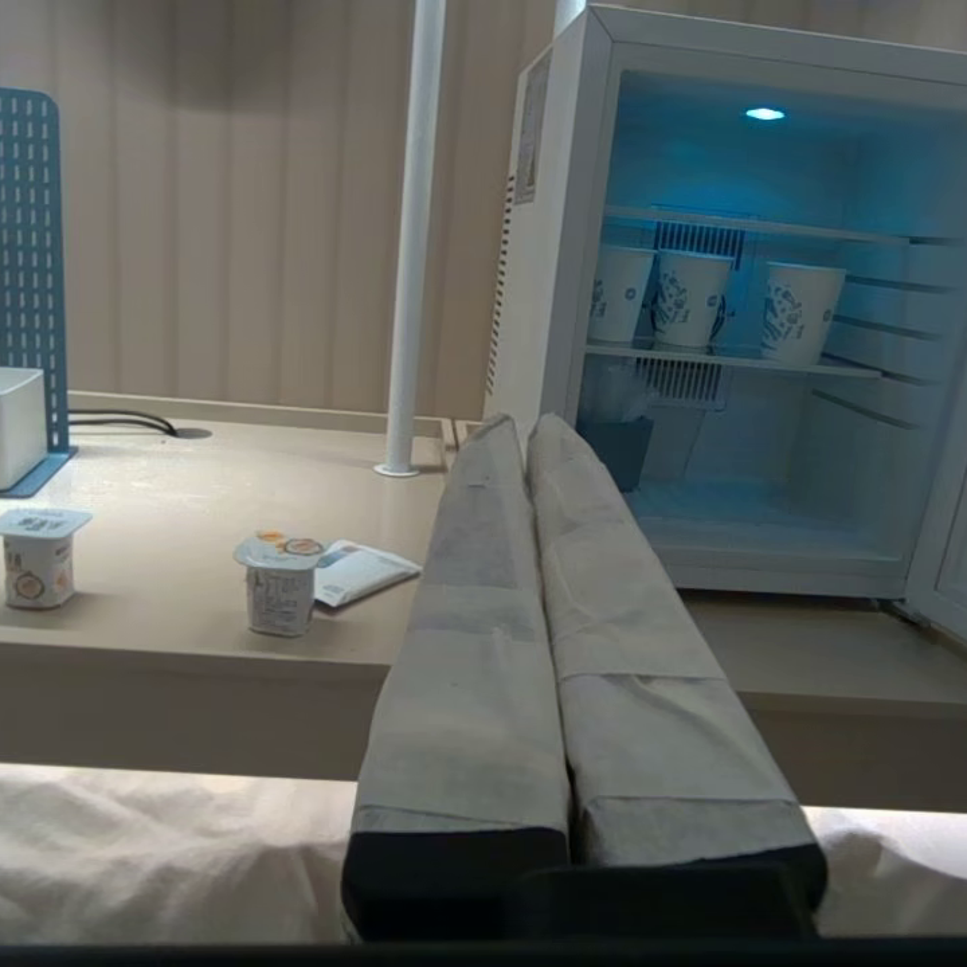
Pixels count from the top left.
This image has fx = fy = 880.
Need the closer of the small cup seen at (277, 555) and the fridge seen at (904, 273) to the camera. small cup
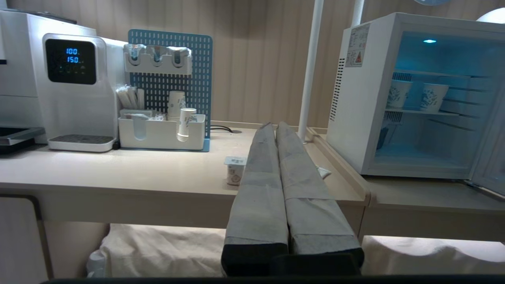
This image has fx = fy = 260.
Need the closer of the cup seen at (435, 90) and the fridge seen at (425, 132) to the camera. cup
